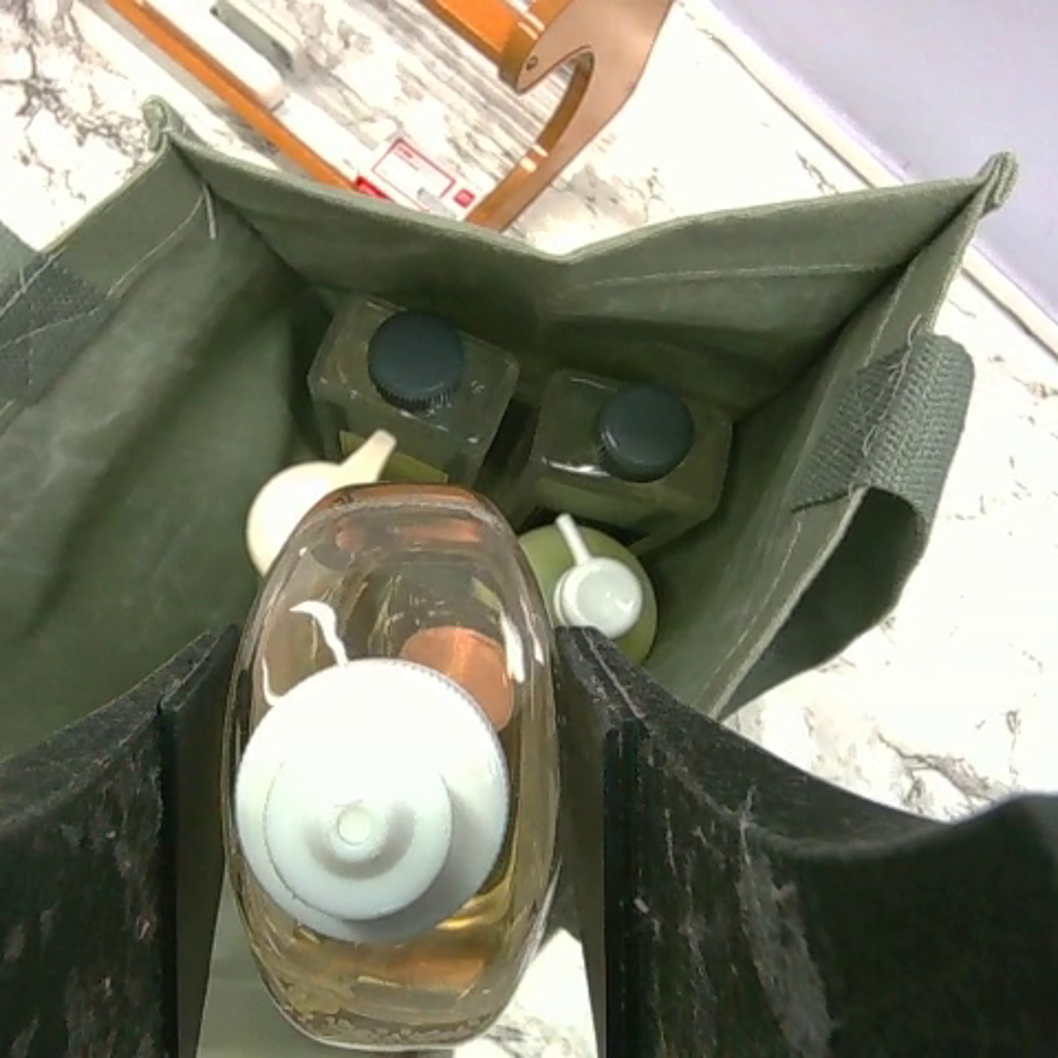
The breadth of the white cap at pixel x=384, y=772 is about 32 millimeters.
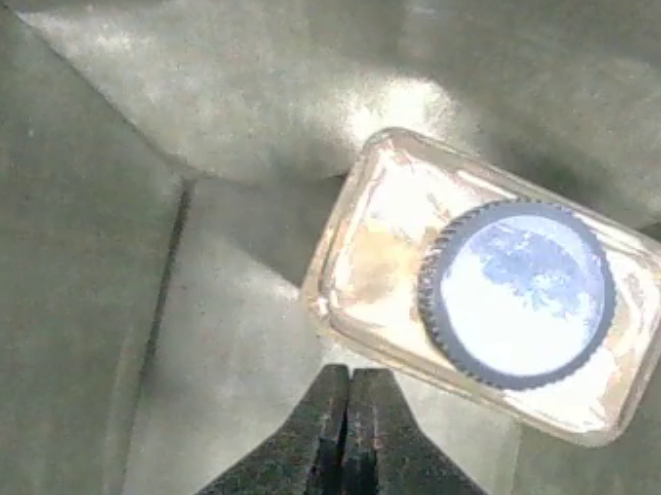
The breadth of the pale black-capped bottle at pixel x=494, y=293 is about 34 millimeters.
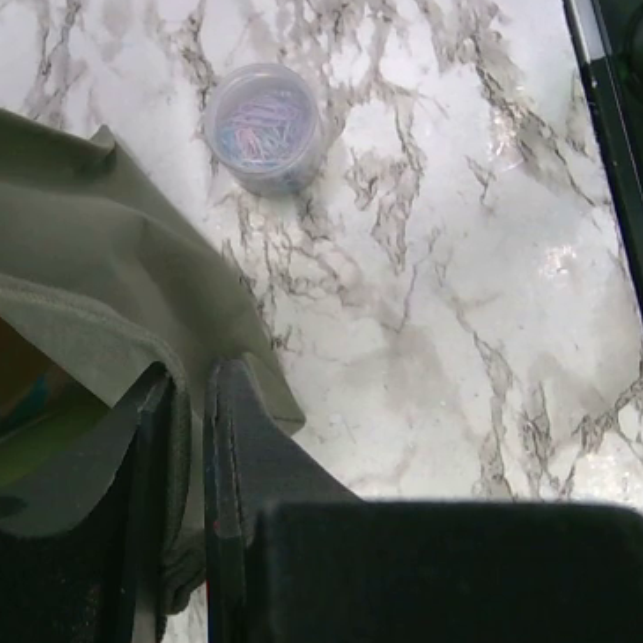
The breadth of the small round lavender jar at pixel x=265, y=124 is about 63 millimeters.
